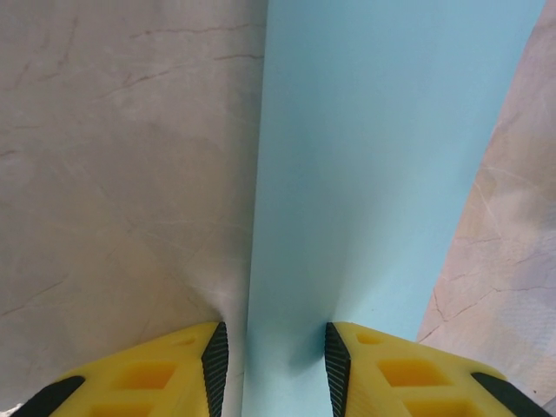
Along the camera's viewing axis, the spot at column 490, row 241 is 5.8 in out.
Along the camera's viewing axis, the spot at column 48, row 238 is 2.4 in out.
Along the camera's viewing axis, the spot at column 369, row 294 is 4.5 in out.
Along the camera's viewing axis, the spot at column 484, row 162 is 4.7 in out.
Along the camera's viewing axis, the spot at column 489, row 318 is 7.4 in out.
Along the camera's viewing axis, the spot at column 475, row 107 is 4.0 in out.
